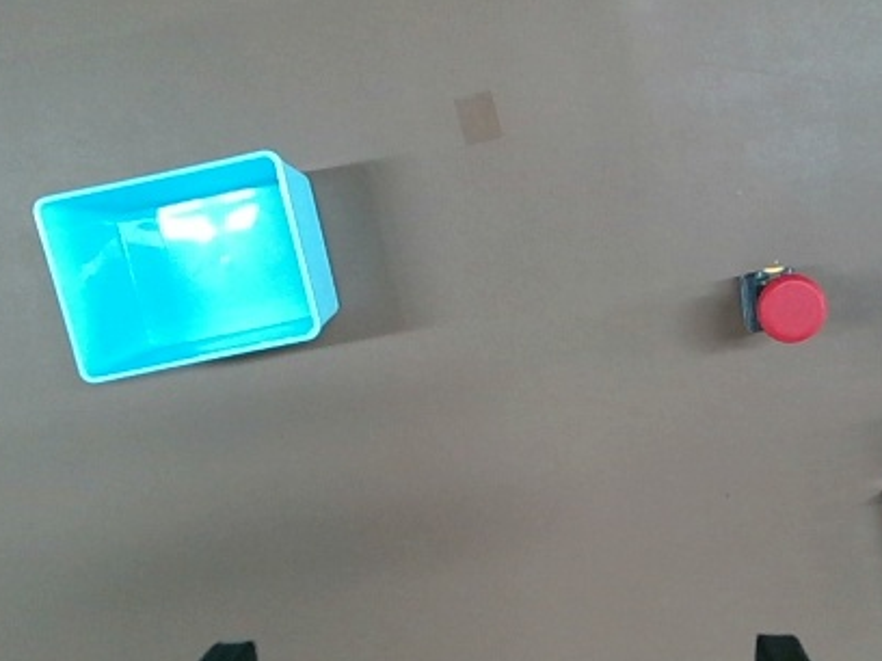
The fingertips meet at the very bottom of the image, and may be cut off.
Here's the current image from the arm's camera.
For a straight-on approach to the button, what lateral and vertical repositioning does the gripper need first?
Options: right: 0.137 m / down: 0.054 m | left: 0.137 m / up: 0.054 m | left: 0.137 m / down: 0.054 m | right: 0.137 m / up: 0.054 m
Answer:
right: 0.137 m / up: 0.054 m
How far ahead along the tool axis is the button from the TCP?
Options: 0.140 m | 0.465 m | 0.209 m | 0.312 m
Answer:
0.312 m
